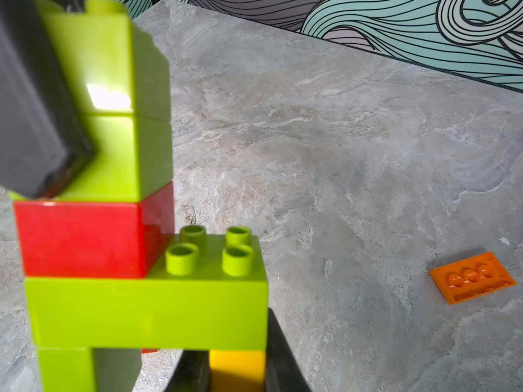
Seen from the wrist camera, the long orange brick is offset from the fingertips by 24.4 centimeters right.
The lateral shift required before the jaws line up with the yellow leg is 0.1 centimeters right.
